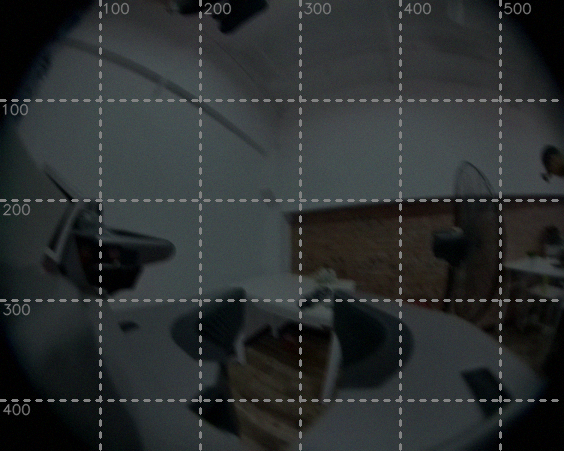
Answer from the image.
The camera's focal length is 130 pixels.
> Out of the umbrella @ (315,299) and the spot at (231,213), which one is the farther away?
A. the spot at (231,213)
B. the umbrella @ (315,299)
A. the spot at (231,213)
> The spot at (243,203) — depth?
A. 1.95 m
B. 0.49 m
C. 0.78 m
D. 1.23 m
D. 1.23 m
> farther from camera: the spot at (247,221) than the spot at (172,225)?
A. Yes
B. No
A. Yes
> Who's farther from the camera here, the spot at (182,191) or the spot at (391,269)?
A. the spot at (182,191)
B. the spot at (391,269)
B. the spot at (391,269)
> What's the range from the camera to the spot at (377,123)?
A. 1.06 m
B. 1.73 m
A. 1.06 m
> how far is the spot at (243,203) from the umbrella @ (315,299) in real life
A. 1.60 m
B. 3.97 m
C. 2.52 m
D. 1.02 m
D. 1.02 m
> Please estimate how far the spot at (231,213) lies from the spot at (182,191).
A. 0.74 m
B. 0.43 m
B. 0.43 m
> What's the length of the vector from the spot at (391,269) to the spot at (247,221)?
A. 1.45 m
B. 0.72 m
A. 1.45 m
